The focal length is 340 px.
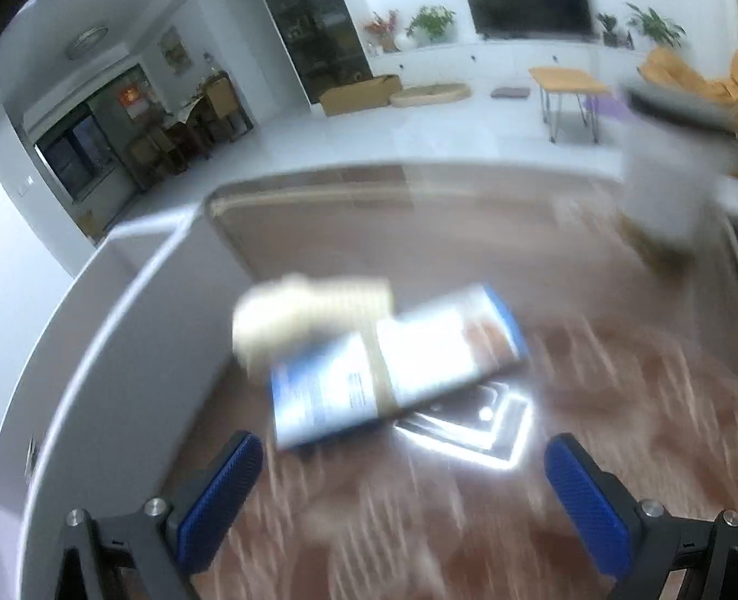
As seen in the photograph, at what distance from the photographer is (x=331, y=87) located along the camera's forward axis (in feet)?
8.819

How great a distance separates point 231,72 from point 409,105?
7.527 feet

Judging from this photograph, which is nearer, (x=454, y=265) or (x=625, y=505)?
(x=625, y=505)

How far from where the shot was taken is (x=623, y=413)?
0.451 feet

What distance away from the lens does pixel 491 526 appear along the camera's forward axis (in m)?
0.129

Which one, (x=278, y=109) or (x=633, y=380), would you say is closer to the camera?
(x=633, y=380)

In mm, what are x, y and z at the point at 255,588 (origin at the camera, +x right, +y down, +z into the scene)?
(-75, 169, 139)

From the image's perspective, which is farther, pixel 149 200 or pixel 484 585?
pixel 149 200

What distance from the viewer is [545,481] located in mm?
133

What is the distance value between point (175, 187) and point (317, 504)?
3.839 m

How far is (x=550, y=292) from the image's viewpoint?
0.206m

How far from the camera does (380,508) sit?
154 millimetres

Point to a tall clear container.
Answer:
(668,192)

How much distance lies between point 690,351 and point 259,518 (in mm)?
297

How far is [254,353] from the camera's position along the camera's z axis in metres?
0.199

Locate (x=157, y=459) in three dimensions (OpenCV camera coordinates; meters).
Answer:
(-0.166, 0.114, 0.200)

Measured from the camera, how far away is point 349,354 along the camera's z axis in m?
0.194

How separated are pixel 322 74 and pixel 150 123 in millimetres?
2391
